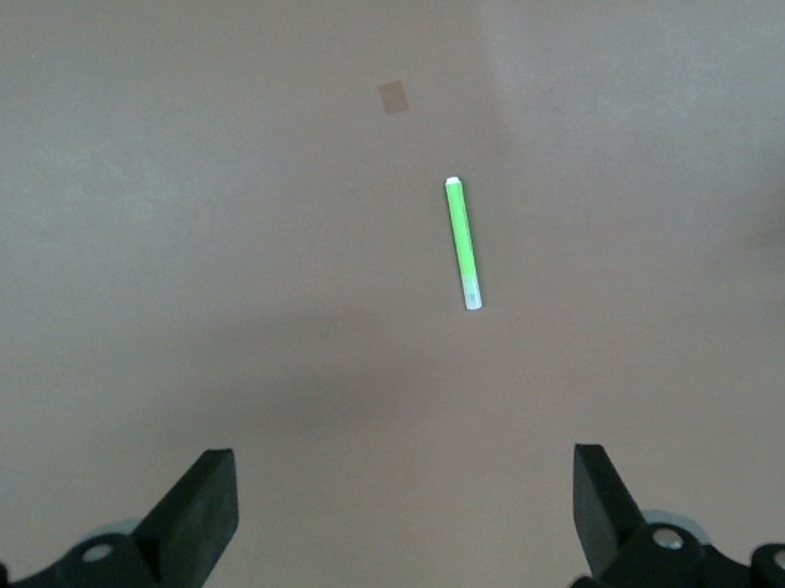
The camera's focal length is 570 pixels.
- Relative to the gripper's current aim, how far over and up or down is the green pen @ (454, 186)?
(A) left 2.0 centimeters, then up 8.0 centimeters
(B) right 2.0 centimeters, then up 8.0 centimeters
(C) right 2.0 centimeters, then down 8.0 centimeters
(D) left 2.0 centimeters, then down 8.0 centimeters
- (B)
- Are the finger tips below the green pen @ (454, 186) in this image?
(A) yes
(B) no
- (A)
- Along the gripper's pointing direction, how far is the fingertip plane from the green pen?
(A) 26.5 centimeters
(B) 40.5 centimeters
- (B)
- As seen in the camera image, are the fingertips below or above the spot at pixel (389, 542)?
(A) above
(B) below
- (A)
